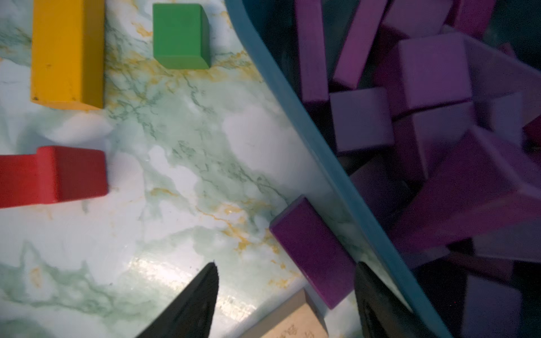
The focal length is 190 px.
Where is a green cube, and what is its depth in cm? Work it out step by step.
Location: (179, 20)
Edges: (153, 36), (208, 35)
Apparent size = √((208 − 153)² + (36 − 35)²) = 55 px
Real size ≈ 3.2 cm
Distance = focal length × real size / apparent size = 190 × 3.2 / 55 = 11.1 cm
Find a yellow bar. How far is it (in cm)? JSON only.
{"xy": [66, 78], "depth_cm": 11.0}
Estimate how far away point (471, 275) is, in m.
0.094
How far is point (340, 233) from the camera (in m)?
0.131
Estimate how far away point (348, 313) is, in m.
0.130
